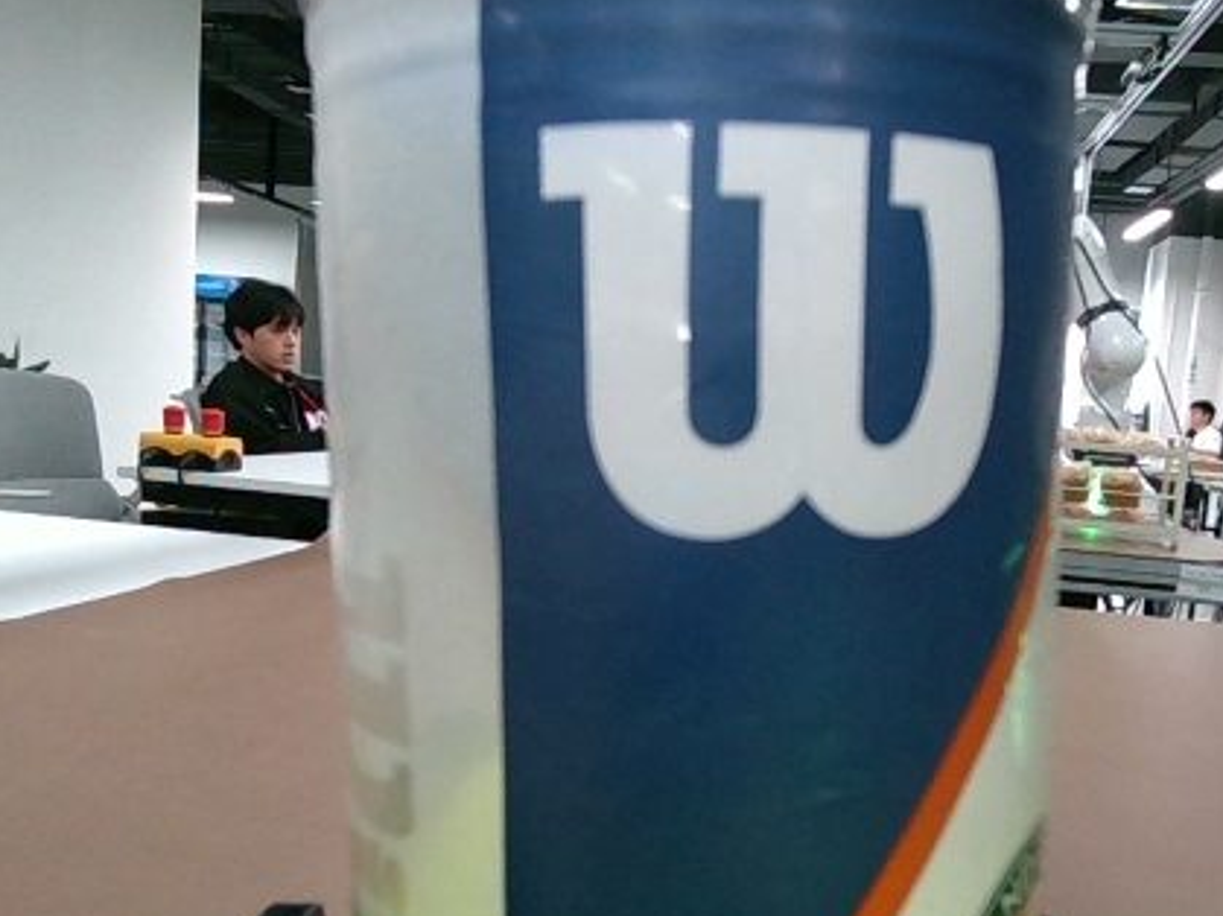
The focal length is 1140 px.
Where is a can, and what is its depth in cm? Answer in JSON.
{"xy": [696, 129], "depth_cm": 8.1}
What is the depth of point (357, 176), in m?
0.090
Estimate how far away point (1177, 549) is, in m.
1.822
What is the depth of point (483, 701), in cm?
9.1
